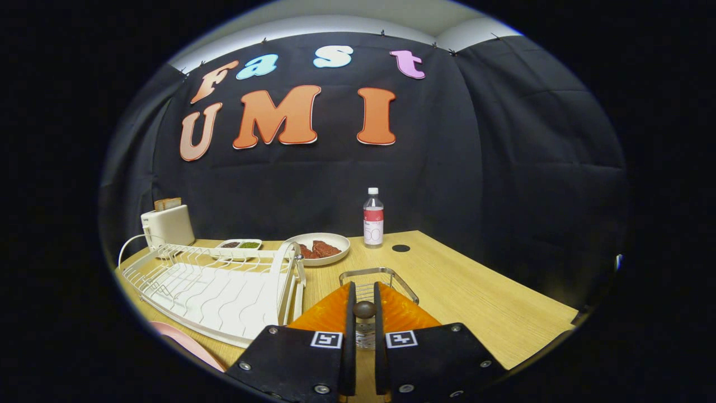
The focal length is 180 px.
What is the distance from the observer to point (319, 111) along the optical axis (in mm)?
584

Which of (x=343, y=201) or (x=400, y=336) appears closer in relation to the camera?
(x=400, y=336)

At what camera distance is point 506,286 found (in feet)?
0.777

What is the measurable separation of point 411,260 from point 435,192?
402mm

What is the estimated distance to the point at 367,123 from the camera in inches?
24.51

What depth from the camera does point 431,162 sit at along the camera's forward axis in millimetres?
685

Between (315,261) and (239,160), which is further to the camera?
(239,160)

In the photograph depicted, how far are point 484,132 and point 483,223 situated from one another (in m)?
0.489

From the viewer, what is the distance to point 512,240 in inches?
23.17

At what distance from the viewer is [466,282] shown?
0.288m

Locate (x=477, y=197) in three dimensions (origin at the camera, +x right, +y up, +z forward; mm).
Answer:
(533, 61, 726)

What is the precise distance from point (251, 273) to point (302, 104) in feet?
2.166

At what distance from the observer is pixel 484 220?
710 millimetres

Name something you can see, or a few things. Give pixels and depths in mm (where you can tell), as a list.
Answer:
- light wooden table (447,291): 269 mm
- pale ceiling (358,14)

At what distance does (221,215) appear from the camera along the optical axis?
581 millimetres

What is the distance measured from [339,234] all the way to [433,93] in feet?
2.735

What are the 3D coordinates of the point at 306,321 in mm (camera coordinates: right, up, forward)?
(-32, -75, 83)

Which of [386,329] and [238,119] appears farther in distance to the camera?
[238,119]
